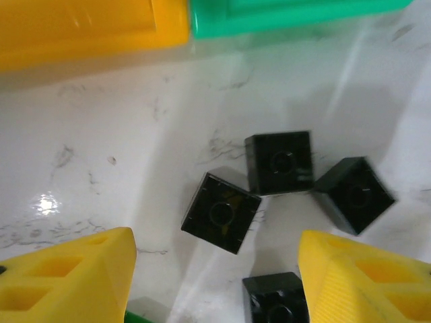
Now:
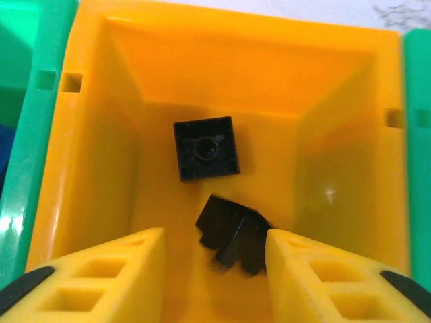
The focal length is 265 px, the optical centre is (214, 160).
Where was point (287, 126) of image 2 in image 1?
out of view
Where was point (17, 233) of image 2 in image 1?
out of view
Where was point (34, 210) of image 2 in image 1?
out of view
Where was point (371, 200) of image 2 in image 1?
out of view
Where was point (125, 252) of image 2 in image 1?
on the gripper
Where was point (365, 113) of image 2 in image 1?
out of view
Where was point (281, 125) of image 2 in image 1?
out of view
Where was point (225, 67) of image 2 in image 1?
out of view
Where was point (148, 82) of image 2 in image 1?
out of view
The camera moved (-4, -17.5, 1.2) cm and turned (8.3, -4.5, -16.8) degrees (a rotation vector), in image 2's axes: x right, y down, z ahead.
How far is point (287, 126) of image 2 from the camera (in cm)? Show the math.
Match in image 1: out of view, so can't triangulate
Depth ≈ 16.8 cm
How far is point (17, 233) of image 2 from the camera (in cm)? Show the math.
Match in image 1: out of view, so can't triangulate
Depth ≈ 7.9 cm
